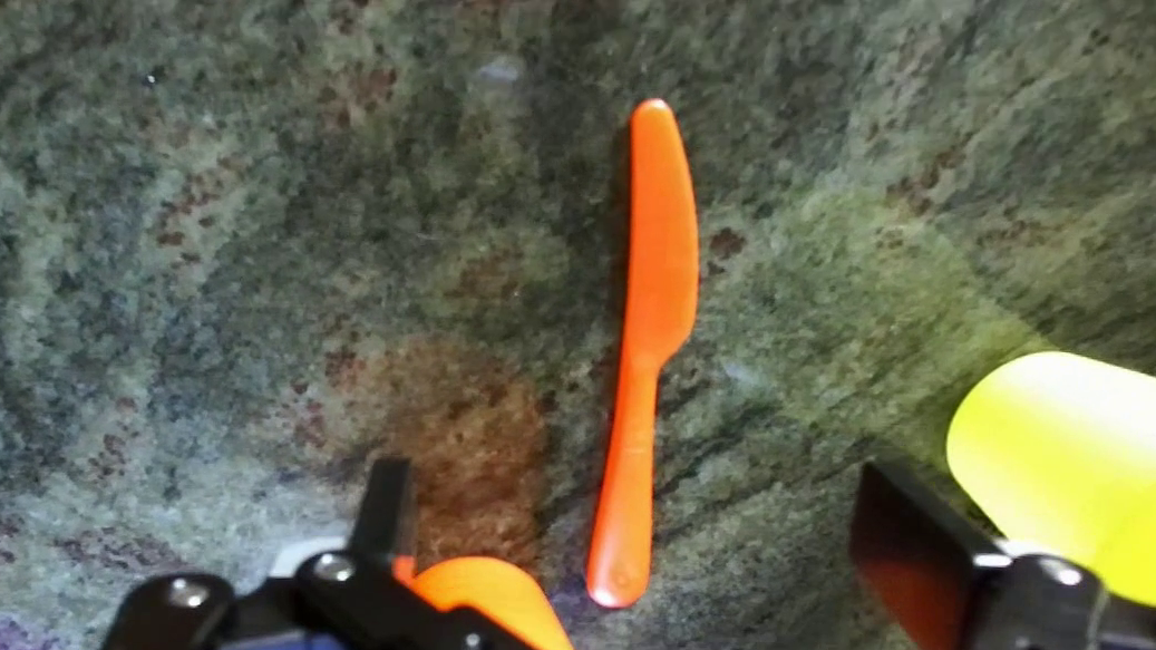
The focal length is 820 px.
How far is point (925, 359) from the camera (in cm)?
27.7
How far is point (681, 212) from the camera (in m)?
0.24
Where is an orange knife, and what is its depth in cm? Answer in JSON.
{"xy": [662, 297], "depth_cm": 25.2}
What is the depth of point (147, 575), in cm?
27.7
